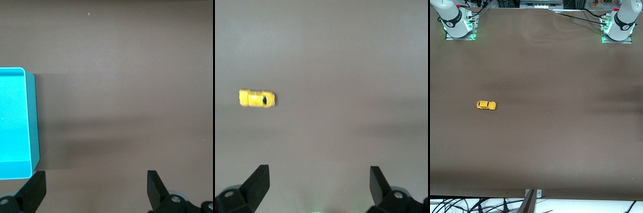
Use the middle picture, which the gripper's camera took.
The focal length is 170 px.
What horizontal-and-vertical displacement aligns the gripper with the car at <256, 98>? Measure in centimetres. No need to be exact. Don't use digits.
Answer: Twenty centimetres left / five centimetres up.
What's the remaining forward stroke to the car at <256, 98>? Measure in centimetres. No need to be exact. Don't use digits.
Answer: Thirty-four centimetres.
